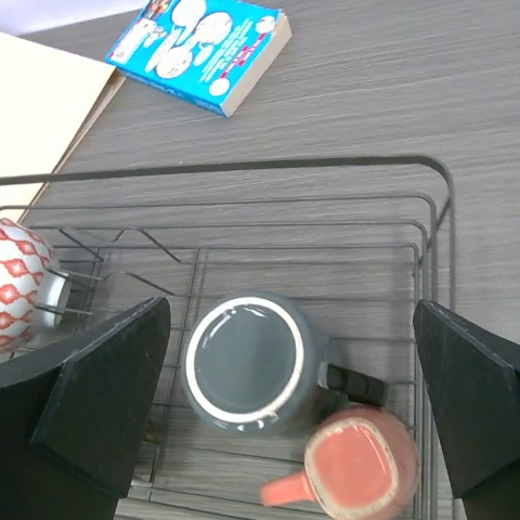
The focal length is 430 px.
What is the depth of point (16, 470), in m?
0.070
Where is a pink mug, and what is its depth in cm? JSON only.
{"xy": [359, 473], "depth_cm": 20.3}
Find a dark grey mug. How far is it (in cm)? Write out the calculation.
Position in the image: (260, 373)
Opposite edges: (231, 430), (320, 329)
Size in the image = √((320 − 231)² + (430 − 329)²) = 135 px
Real size ≈ 7.4 cm
Distance from the camera = focal length × real size / size in the image = 430 × 7.4 / 135 = 23.6 cm
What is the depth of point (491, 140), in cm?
37.8
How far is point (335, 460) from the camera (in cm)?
20.7
